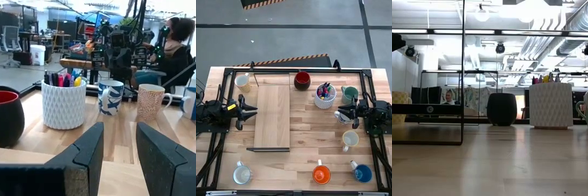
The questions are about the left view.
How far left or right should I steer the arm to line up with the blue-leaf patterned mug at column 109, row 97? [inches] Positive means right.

-0.1

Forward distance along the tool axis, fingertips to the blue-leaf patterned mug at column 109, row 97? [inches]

16.7

